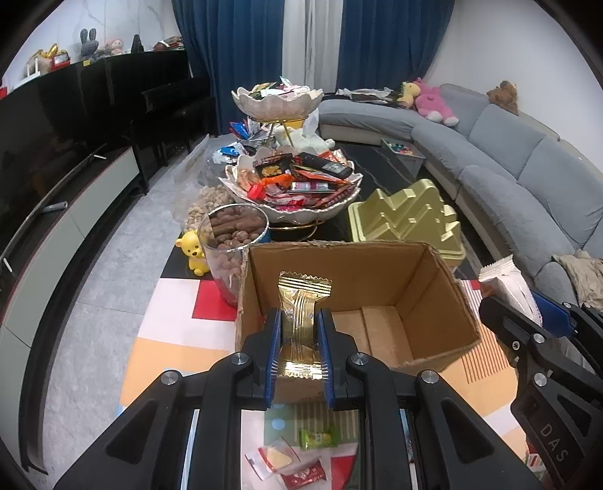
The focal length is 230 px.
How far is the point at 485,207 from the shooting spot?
82.0cm

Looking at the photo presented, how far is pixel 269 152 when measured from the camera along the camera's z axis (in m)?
0.525

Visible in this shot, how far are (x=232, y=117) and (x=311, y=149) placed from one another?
6.791 feet

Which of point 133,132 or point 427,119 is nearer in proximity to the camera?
point 133,132

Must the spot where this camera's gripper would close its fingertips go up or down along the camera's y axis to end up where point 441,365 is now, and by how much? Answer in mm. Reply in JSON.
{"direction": "down", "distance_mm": 77}

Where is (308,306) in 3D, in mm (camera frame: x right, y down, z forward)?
(5, 27, 122)

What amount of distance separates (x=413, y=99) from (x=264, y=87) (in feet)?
7.279

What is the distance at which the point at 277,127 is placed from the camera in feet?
2.381

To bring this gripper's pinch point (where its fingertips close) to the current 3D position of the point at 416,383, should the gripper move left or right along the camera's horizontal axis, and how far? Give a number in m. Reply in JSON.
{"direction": "right", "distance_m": 0.042}

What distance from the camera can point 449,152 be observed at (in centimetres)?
107.7

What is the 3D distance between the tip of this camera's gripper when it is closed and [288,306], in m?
0.013

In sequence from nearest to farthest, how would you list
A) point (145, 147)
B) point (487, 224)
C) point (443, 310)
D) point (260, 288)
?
1. point (443, 310)
2. point (260, 288)
3. point (487, 224)
4. point (145, 147)

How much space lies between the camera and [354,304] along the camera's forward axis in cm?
34.9

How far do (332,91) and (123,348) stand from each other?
2698 mm

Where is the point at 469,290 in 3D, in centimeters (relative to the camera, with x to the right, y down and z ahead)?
(36.2, 7.3, 39.4)

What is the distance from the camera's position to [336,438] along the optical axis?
0.750 feet

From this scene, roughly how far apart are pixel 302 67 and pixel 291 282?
2483 mm

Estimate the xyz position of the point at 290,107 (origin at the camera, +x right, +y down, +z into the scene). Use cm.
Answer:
(-1.6, -28.1, 37.4)

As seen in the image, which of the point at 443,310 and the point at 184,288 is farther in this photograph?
the point at 184,288

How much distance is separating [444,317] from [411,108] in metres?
2.420

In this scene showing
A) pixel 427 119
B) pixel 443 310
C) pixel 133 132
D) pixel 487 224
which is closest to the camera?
pixel 443 310

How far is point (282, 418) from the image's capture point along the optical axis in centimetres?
25.1

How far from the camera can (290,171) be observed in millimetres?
470

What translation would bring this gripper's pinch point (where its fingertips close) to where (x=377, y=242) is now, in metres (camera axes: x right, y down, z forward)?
(0.092, -0.051, 0.132)

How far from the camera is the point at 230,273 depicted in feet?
0.981

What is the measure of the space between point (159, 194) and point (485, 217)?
1.989m

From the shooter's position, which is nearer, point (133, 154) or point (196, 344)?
point (196, 344)
